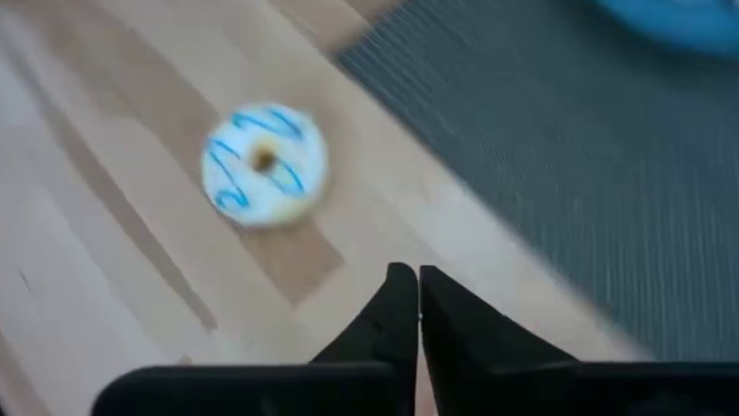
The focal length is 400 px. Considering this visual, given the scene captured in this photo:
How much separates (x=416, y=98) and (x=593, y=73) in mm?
125

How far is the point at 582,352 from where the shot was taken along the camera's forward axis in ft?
0.76

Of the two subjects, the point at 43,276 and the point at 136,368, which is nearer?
the point at 136,368

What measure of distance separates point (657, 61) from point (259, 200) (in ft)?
0.94

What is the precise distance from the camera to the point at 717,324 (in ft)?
0.75

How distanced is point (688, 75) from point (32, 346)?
48.3 cm

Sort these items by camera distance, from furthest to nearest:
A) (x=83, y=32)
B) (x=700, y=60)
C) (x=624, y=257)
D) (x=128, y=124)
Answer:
(x=83, y=32), (x=128, y=124), (x=700, y=60), (x=624, y=257)

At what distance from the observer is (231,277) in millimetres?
269

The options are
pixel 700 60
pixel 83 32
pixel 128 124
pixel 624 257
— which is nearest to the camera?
pixel 624 257

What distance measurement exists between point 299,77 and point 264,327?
0.18 m

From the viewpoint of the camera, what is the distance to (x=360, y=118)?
0.945 ft

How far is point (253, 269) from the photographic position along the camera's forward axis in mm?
269

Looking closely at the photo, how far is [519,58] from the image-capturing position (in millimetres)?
285

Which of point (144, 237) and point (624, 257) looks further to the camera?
point (144, 237)

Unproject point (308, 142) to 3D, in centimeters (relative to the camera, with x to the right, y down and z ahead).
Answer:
(-3.9, -4.1, 25.5)

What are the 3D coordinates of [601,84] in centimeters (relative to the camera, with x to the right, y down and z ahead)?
(16.0, -8.6, 27.3)

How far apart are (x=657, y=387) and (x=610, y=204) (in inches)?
9.94

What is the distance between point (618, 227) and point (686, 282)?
49 mm

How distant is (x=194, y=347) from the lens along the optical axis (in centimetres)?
26.0

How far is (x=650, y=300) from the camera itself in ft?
0.77

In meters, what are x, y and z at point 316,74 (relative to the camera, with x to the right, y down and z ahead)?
(-0.039, -0.100, 0.302)

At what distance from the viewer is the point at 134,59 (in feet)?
1.07

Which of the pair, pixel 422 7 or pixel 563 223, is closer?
pixel 563 223
